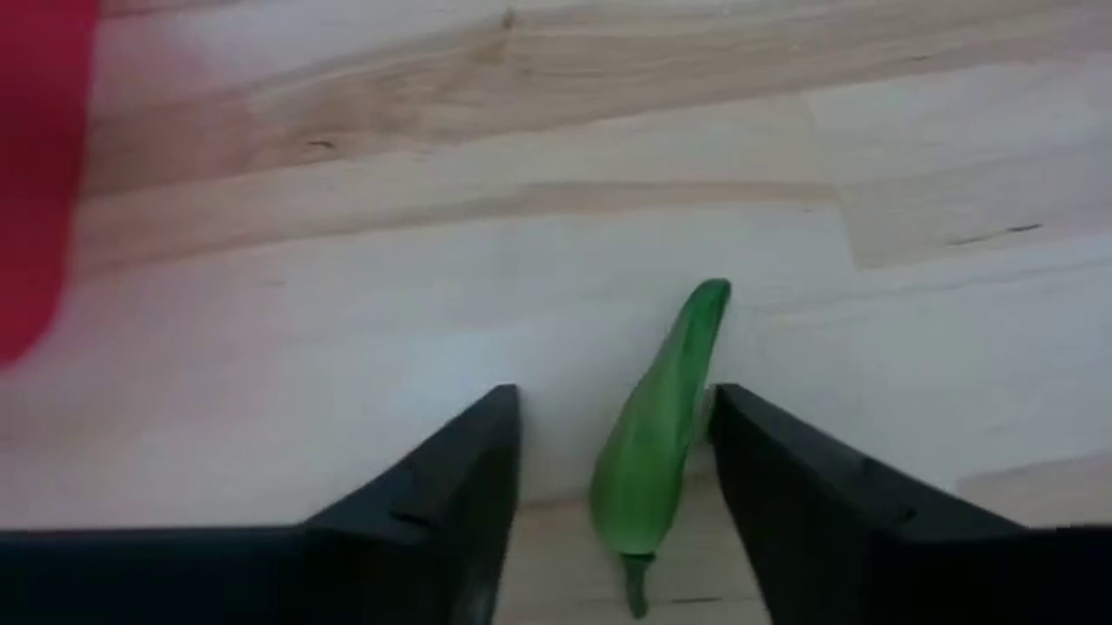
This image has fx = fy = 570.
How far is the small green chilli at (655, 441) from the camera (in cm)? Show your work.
Physical span ≈ 1.4 cm
Endpoints: (612, 429), (689, 451)
Span in the image = sqrt((689 - 612)^2 + (451 - 429)^2) = 80 px
Depth = focal length * physical span / span in the image = 570 * 1.4 / 80 = 10.0 cm
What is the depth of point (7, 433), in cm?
11.8
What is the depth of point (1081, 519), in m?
0.103
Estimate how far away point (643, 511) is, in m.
0.099
